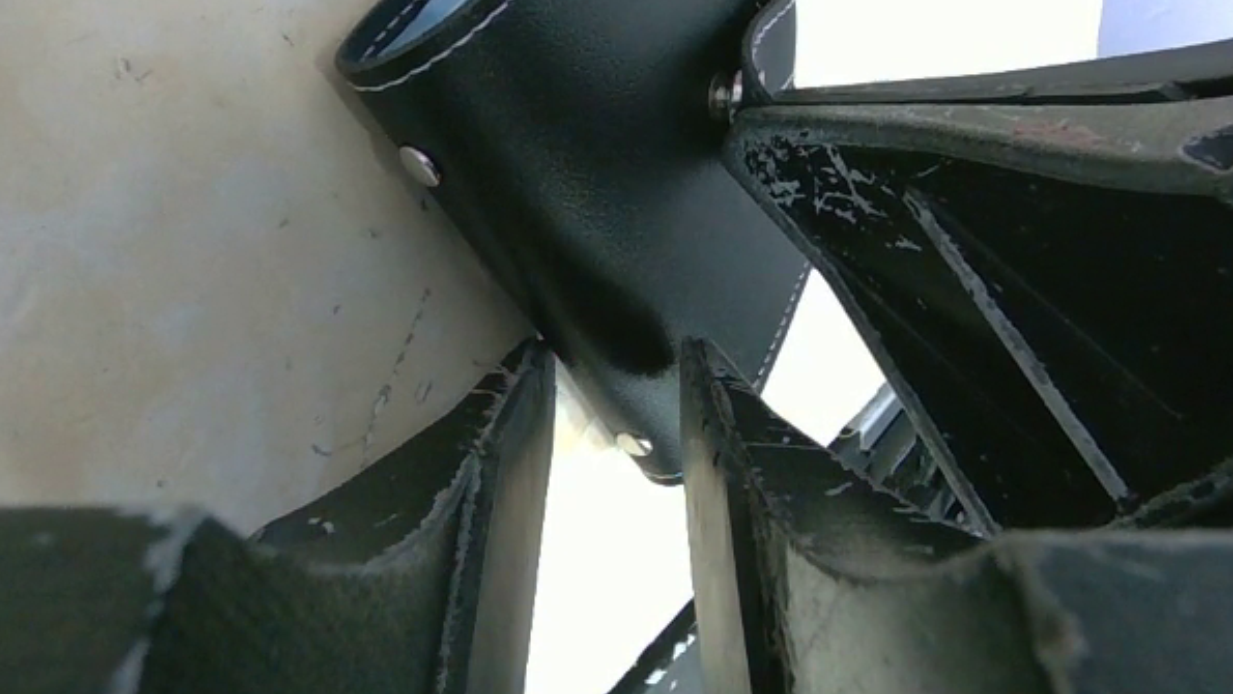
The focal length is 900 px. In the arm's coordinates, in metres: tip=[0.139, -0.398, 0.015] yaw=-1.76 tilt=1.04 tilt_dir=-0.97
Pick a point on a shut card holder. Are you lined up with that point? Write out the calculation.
Shut card holder: at (564, 98)
Spot straight below the gripper: (607, 356)
Offset right in the picture ≈ -0.017 m
Offset up in the picture ≈ 0.044 m
Picture right, in the arm's axes = (cos(yaw), sin(yaw)) = (cos(-1.76), sin(-1.76)) = (-0.188, -0.982)
Picture up, in the arm's axes = (-sin(yaw), cos(yaw)) = (0.982, -0.188)
Move = offset right × picture right + offset up × picture up = -0.017 × (-0.188, -0.982) + 0.044 × (0.982, -0.188) = (0.046, 0.008) m
Goal = tip + move = (0.139, -0.398) + (0.046, 0.008) = (0.185, -0.390) m
Length of the move = √(0.046² + 0.008²) = 0.047 m
Lined up (within 0.02 m)? 0.047 ≥ 0.02, so no
